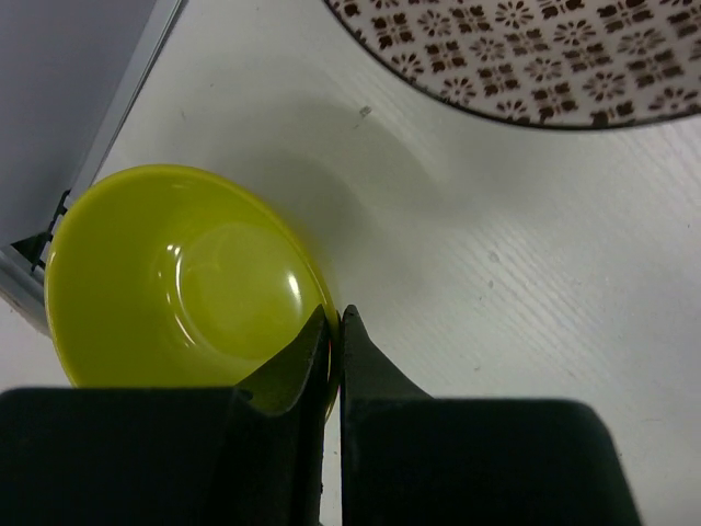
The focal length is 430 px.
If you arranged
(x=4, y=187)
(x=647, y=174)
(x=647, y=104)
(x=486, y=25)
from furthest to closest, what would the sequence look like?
(x=4, y=187), (x=647, y=174), (x=486, y=25), (x=647, y=104)

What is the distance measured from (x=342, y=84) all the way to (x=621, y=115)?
11.0 centimetres

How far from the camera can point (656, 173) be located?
14.4 cm

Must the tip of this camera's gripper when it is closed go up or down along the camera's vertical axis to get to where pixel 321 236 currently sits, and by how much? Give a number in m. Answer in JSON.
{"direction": "up", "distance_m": 0.038}

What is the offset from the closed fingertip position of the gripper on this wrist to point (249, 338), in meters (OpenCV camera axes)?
(-0.039, 0.007, 0.039)

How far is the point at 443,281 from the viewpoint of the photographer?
7.35 inches

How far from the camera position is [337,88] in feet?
0.532

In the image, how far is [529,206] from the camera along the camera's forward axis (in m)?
0.161

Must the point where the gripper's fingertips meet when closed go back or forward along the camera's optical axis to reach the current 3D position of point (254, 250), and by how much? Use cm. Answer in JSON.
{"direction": "forward", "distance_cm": 2.6}

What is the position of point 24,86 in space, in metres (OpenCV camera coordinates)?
(-0.148, -0.080, 0.188)

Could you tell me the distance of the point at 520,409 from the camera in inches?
1.32

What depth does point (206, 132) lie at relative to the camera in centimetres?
18.9

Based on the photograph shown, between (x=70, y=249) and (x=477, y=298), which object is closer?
(x=70, y=249)

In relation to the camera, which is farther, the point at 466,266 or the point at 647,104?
the point at 466,266

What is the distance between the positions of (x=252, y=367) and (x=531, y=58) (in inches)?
6.15

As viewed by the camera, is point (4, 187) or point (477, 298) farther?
point (4, 187)

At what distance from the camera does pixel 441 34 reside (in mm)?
90

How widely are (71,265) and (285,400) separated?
0.120m

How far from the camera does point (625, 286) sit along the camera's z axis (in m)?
0.166

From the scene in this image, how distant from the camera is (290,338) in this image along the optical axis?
0.593ft

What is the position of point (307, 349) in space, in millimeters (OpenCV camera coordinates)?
(-13, 20, 106)

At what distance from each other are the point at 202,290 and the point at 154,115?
84 millimetres

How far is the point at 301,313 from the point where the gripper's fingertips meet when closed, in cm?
3.2

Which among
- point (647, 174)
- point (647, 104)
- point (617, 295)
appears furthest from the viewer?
point (617, 295)

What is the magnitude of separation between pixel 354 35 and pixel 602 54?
2.01 inches

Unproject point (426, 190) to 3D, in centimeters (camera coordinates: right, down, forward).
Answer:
(2.7, -3.0, 17.0)

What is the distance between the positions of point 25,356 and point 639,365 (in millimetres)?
383
